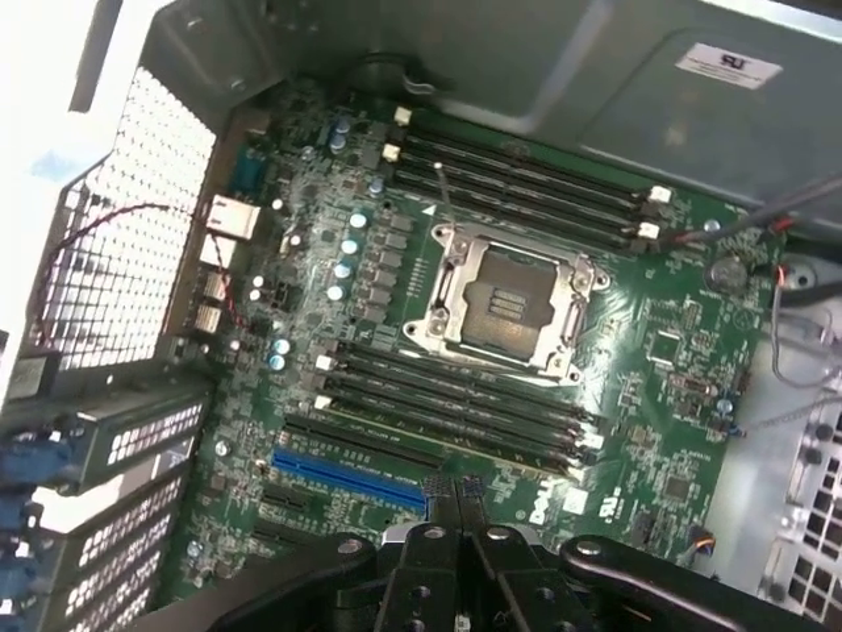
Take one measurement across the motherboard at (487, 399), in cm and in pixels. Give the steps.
Physical size ≈ 30.5 cm
Edges: (196, 334), (724, 453)
Size in the image = √((724 − 196)² + (453 − 334)²) = 541 px
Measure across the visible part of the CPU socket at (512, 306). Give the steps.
Physical size ≈ 8.5 cm
Edges: (435, 284), (582, 326)
Size in the image = √((582 − 435)² + (326 − 284)²) = 153 px
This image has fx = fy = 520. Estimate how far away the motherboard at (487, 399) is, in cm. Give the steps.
Distance = focal length × physical size ÷ size in the image = 520 × 30.5 ÷ 541 = 29.3 cm
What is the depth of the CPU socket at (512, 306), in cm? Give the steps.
Distance = focal length × physical size ÷ size in the image = 520 × 8.5 ÷ 153 = 28.9 cm
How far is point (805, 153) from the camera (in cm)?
22.5
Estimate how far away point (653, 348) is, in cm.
29.3
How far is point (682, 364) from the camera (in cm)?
29.3
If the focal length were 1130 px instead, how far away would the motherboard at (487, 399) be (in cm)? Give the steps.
Distance = focal length × physical size ÷ size in the image = 1130 × 30.5 ÷ 541 = 63.7 cm
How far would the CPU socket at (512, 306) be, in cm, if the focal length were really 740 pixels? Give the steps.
Distance = focal length × physical size ÷ size in the image = 740 × 8.5 ÷ 153 = 41.1 cm
